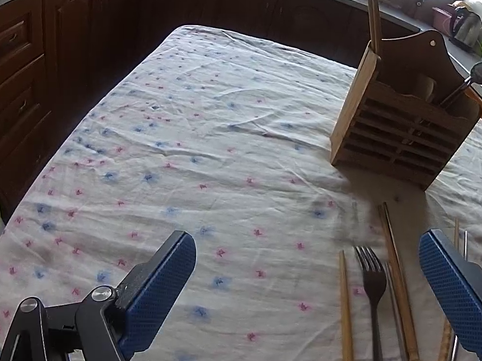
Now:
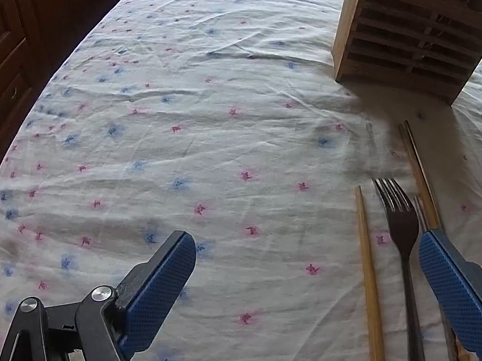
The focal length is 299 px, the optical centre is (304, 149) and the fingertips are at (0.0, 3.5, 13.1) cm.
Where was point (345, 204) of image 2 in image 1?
[331, 262]
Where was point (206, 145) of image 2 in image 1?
[227, 204]
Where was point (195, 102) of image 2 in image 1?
[219, 167]
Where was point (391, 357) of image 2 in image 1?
out of view
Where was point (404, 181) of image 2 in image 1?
[378, 250]
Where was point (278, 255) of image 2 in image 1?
[278, 294]
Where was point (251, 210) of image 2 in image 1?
[260, 258]
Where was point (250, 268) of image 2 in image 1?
[256, 301]
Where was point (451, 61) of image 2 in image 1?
[428, 156]
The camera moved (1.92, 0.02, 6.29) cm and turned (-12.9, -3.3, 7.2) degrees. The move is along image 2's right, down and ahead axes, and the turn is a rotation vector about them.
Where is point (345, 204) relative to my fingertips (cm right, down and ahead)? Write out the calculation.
Same point in image 1: (331, 262)
Lens distortion: too large to triangulate
Depth by eye: about 19.9 cm
Right of the camera = (x - centre x) * depth / focal length = (345 - 304) * 19.9 / 299 = 2.7 cm
Down from the camera = (y - centre y) * depth / focal length = (204 - 149) * 19.9 / 299 = 3.7 cm
From the fingertips = (right, down, depth) - fingertips = (2.7, 3.7, 19.9) - (0.0, 3.5, 13.1) = (2.7, 0.2, 6.8) cm
Between the fingers? no
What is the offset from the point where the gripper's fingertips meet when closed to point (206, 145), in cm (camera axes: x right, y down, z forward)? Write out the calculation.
Same point in image 1: (227, 204)
Lens distortion: small
With the camera's turn undone = (227, 204) rotated by (12.9, 3.3, -7.2) degrees = (249, 144)
Parallax in x = 249 - 206 = 43 px
Pixels from centre = 249 - 304 = -55 px
Depth = (focal length * move right - pixels from centre * move ahead) / parallax = (299 * 1.92 - (-55) * 6.29) / 43 = (574.08 - (-345.95)) / 43 = 920.03 / 43 = 21.4 cm
Right of the camera: about -7.3 cm
Down from the camera: about -0.3 cm
From the fingertips = (right, down, depth) - fingertips = (-7.3, -0.3, 21.4) - (0.0, 3.5, 13.1) = (-7.3, -3.8, 8.3) cm
Between the fingers? no
